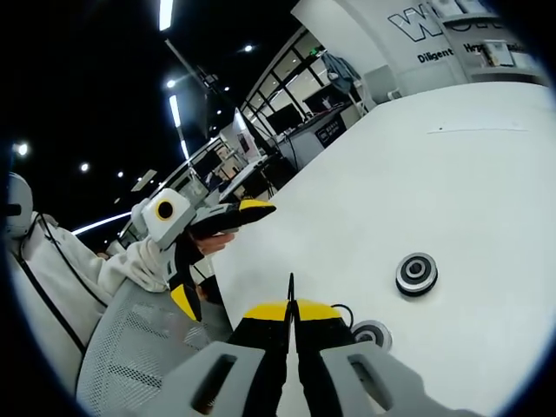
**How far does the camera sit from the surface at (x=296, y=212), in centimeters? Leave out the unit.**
43.0

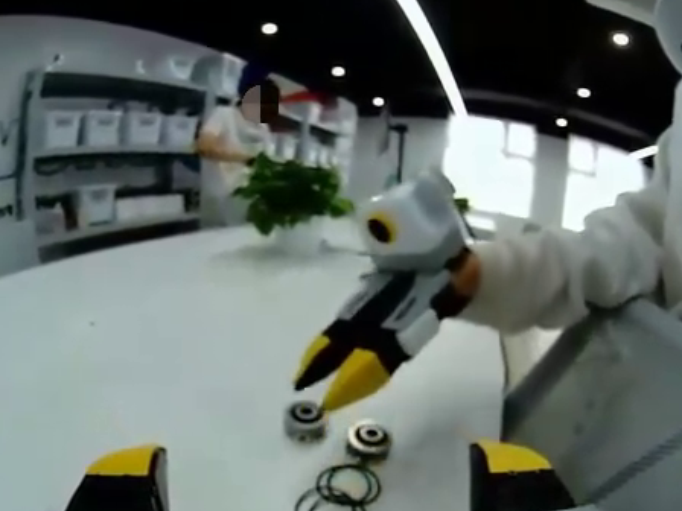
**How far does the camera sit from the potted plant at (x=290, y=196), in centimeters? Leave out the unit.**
89.3

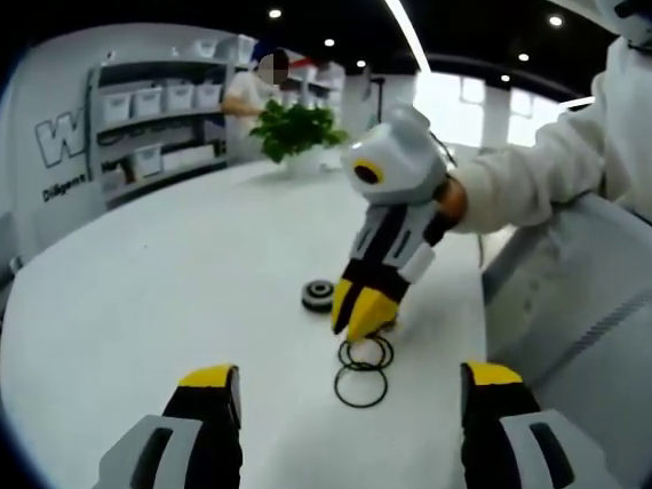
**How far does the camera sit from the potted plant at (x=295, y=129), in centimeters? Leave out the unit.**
78.5

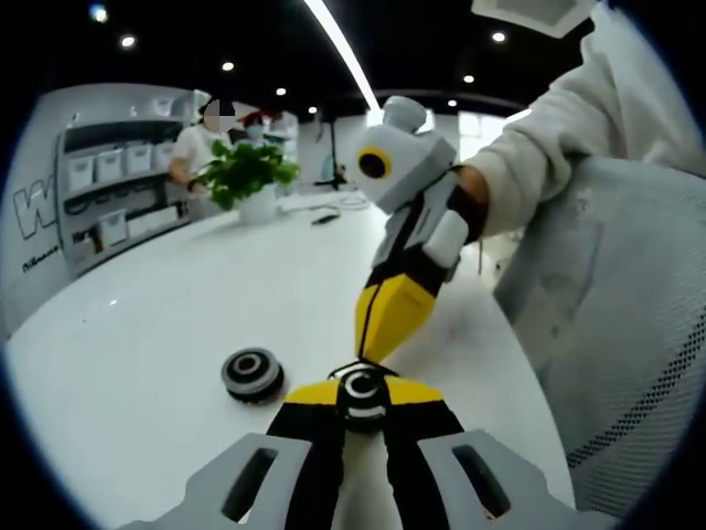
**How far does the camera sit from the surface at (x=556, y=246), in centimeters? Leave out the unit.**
18.5

